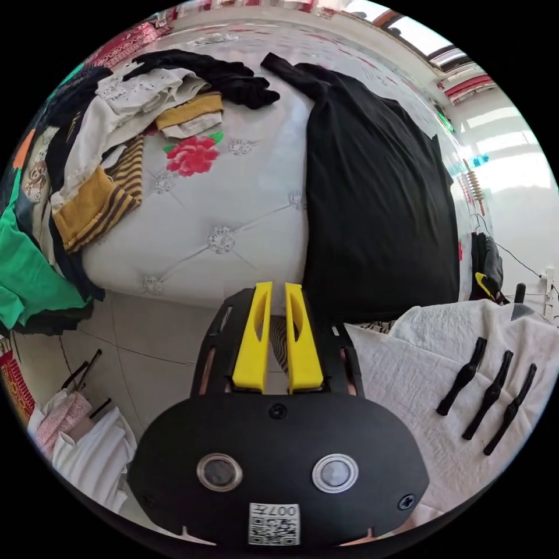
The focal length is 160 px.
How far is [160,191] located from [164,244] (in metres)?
0.076

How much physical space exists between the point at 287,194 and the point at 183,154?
16.9cm

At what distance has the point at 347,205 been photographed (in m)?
0.218

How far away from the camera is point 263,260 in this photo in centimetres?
20.1

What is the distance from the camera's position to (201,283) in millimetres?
189

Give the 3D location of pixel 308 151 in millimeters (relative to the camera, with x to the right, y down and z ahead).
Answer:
(41, -212, 207)

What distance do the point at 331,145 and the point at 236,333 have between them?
12.21 inches

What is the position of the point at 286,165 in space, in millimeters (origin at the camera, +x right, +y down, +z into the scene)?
(5, -173, 201)

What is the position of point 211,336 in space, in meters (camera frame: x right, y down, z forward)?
(-0.037, 0.027, 0.077)

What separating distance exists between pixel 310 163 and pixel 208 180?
15.1 centimetres

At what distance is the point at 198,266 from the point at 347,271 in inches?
7.88

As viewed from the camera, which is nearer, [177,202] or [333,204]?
[177,202]

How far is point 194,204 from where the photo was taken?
0.176 metres

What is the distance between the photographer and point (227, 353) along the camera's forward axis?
0.070 m

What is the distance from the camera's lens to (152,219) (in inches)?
6.40

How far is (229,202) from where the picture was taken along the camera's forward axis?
18.6 centimetres

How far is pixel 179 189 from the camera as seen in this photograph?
6.64 inches

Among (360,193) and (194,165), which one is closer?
(194,165)

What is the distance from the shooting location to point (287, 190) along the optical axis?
0.203 m

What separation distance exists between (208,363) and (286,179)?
0.232 m

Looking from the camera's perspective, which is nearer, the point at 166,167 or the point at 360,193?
the point at 166,167
